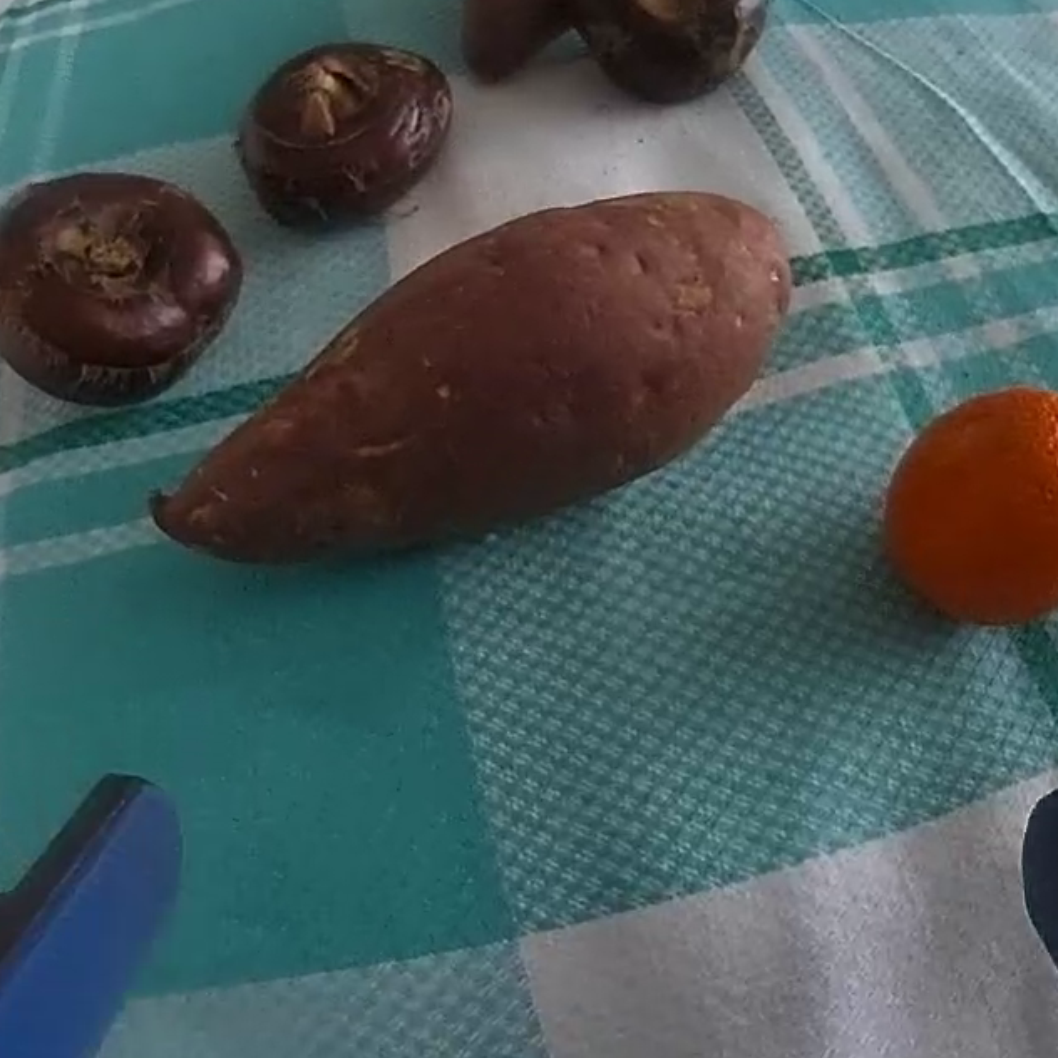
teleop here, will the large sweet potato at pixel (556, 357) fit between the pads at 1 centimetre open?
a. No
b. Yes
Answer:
a
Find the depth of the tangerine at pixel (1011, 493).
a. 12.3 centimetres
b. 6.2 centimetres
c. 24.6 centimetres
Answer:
a
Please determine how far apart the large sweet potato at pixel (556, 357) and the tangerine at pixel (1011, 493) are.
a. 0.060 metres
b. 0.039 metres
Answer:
a
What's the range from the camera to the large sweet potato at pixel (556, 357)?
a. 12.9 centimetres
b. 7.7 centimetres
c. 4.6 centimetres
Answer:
a
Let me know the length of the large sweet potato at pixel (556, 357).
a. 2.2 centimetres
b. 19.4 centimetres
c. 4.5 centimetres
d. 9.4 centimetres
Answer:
d
